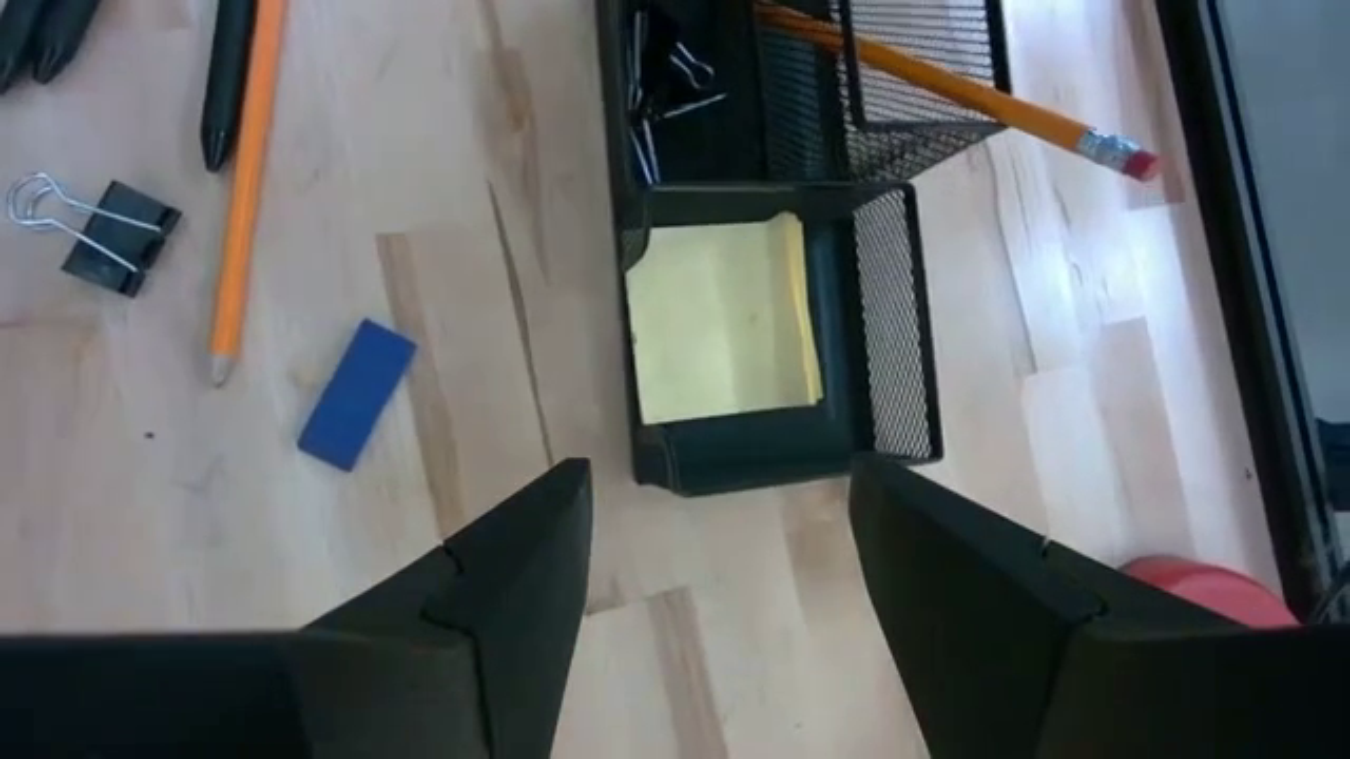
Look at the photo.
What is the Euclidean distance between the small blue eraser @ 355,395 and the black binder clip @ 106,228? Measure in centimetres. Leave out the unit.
9.1
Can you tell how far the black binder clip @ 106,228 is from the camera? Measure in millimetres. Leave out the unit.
217
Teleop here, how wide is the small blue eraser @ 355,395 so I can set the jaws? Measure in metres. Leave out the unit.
0.020
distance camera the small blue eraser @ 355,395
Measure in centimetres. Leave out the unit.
23.6
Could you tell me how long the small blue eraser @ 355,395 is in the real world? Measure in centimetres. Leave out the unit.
5.0
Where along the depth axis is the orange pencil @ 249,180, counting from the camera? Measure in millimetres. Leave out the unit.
232
